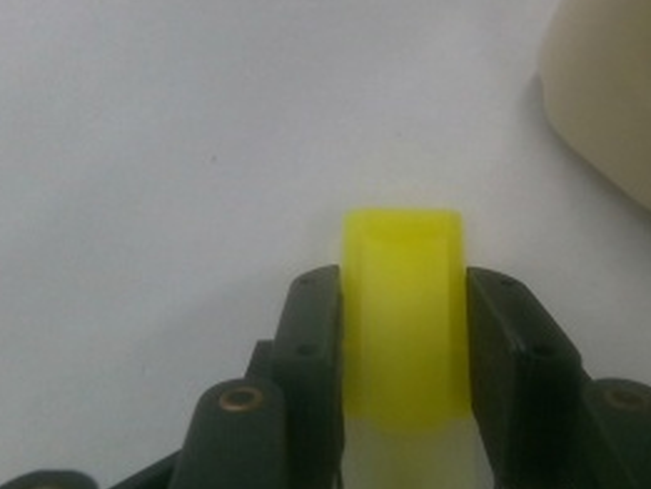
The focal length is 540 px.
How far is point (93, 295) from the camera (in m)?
0.11
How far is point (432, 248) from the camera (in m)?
0.09
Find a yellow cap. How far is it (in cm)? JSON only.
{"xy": [400, 268], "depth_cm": 8.8}
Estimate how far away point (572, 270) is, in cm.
11.9
